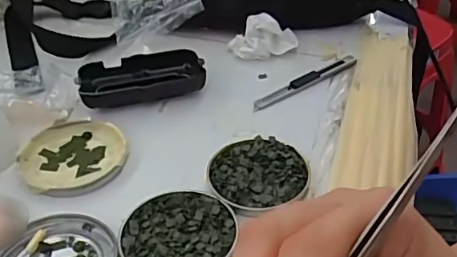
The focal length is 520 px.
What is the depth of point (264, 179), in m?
0.403
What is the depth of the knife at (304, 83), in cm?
51.3
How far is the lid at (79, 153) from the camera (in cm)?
41.3
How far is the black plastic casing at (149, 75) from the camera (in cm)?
48.2
